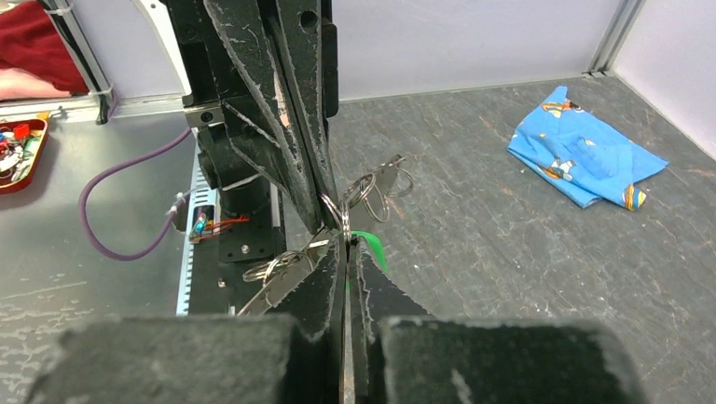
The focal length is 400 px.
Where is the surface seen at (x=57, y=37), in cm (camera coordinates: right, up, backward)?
(-57.0, 31.2, -74.8)

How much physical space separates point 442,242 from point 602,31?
2.117ft

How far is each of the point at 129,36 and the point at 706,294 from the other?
91.7cm

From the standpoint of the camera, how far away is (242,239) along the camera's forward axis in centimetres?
52.7

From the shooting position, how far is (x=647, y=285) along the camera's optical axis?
1.648ft

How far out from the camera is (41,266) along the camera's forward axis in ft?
1.65

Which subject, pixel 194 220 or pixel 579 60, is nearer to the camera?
pixel 194 220

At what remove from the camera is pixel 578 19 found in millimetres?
806

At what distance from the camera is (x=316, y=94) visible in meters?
0.16

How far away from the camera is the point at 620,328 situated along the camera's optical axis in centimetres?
46.5

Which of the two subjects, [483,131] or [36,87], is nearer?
[483,131]

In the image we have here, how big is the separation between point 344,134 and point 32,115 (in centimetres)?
56.3

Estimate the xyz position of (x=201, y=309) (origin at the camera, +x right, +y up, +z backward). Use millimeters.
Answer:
(-182, -125, -466)

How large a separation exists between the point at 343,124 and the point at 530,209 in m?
0.34

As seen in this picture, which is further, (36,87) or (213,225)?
(36,87)

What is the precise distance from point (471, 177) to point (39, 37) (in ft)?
2.74

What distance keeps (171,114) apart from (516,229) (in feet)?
2.01

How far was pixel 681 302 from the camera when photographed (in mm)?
488

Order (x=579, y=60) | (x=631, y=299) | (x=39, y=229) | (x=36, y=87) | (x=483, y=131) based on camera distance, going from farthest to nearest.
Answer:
1. (x=579, y=60)
2. (x=36, y=87)
3. (x=483, y=131)
4. (x=39, y=229)
5. (x=631, y=299)

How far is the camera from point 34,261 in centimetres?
50.7

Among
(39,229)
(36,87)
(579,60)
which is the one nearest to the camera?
(39,229)

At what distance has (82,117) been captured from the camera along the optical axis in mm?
709

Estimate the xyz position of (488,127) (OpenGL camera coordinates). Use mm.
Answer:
(228, 130, -707)
